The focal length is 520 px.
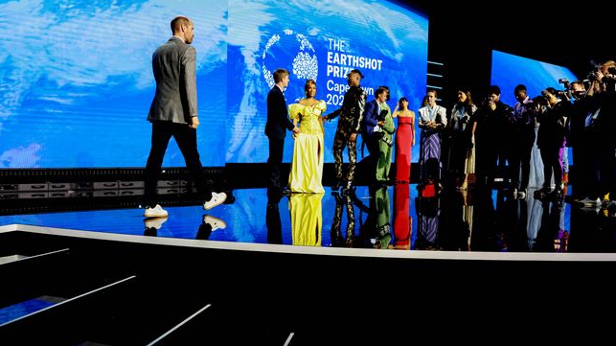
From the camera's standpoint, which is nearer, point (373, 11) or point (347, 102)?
point (347, 102)

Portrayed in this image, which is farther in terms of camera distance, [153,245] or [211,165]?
[211,165]

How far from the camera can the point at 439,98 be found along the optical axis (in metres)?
11.7

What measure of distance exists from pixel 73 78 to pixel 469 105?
555 centimetres

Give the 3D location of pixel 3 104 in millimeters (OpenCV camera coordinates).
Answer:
(-3320, -741, 5723)

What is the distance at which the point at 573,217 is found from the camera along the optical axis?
4.49 m

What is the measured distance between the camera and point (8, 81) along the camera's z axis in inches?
226

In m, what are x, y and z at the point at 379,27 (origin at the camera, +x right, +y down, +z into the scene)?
(1.36, -2.75, 9.89)

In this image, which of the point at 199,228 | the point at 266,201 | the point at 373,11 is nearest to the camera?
the point at 199,228

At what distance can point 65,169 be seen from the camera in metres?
6.15

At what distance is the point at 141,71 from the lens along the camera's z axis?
266 inches

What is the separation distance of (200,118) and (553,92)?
181 inches

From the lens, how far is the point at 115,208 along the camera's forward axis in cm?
479

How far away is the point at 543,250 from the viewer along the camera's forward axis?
259cm

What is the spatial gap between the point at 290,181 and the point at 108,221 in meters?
3.30

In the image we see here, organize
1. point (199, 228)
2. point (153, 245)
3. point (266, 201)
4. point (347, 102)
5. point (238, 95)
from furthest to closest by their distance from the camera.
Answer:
1. point (238, 95)
2. point (347, 102)
3. point (266, 201)
4. point (199, 228)
5. point (153, 245)

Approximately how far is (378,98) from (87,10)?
4.21 meters

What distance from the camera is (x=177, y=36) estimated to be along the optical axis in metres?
3.97

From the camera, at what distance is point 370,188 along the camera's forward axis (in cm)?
777

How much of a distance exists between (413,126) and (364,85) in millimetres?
1250

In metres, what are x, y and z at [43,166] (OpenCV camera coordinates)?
(-3.03, -0.08, 6.01)

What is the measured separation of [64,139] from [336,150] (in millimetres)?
3285

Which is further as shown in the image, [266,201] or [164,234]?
[266,201]
